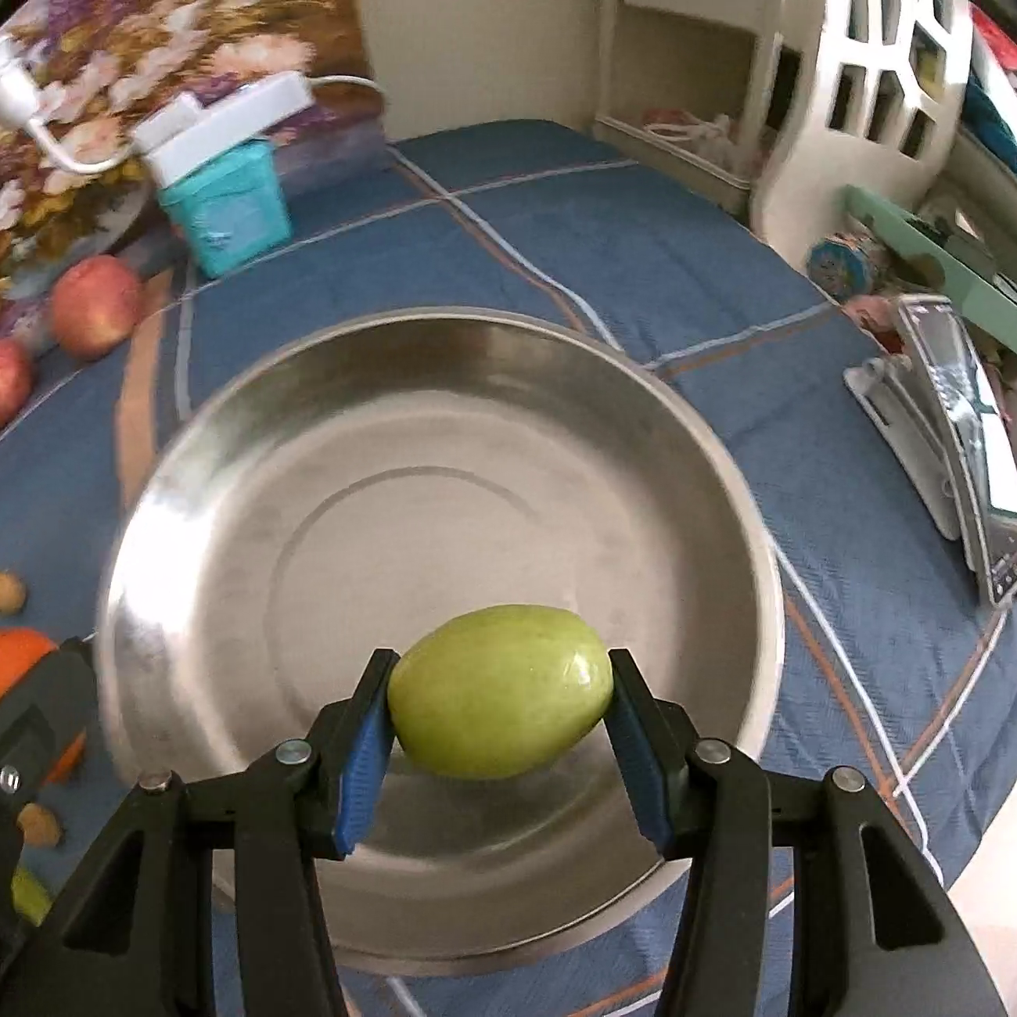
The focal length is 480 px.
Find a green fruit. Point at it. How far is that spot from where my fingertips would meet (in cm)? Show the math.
Where the fingertips would meet: at (501, 669), depth ≈ 12.9 cm
Green fruit: at (501, 690), depth ≈ 9.6 cm
Ahead = object depth - fingertip depth = 9.6 - 12.9 = -3.3 cm
Right of the fingertips ≈ 0.0 cm
Down from the fingertips ≈ -0.5 cm
Straight-line distance = √(ahead² + right² + down²) = √((-3.3)² + 0.0² + (-0.5)²) = 3.3 cm
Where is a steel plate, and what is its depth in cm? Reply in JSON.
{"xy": [397, 475], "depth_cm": 19.6}
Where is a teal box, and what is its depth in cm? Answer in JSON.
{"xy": [227, 206], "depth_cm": 23.4}
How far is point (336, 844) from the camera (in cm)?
6.0
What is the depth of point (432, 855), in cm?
13.4
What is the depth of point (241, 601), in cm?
17.4
